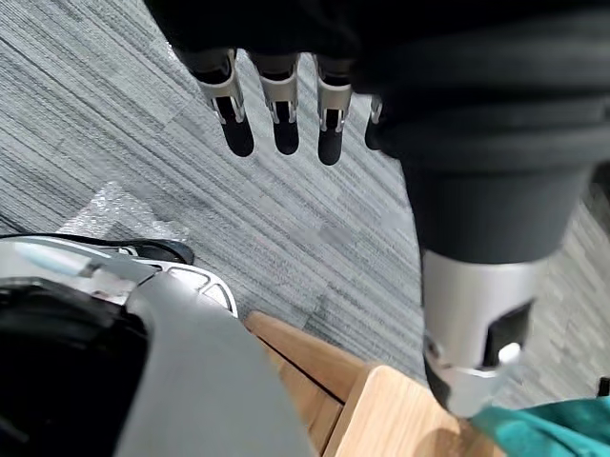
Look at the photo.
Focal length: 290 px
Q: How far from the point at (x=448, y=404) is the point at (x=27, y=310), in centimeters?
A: ~19.6 cm
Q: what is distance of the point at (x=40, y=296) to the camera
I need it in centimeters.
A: Approximately 15.5 cm.
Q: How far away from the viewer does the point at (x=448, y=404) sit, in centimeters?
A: It's about 8.8 cm away.
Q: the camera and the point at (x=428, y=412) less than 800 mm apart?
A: yes
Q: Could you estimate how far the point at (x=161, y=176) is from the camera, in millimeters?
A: Close to 601 mm.
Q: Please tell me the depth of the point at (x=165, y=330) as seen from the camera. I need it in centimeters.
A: Somewhere near 11.6 cm.
